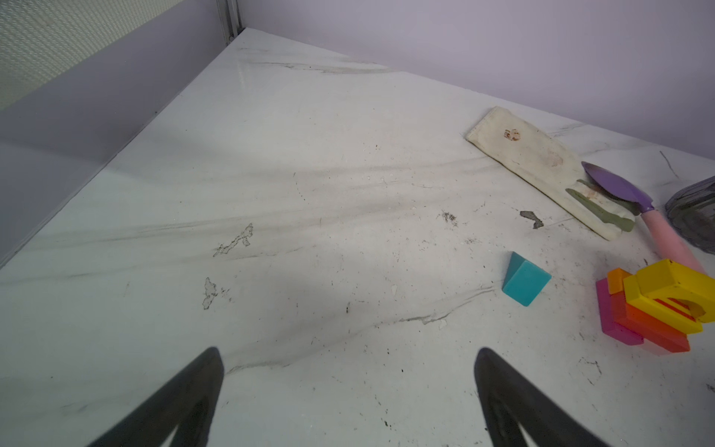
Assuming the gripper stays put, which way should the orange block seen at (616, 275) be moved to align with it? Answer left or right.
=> left
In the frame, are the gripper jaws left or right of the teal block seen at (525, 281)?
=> left
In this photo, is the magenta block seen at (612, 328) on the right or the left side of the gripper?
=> right
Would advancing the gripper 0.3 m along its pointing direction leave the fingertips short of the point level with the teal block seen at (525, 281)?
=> no
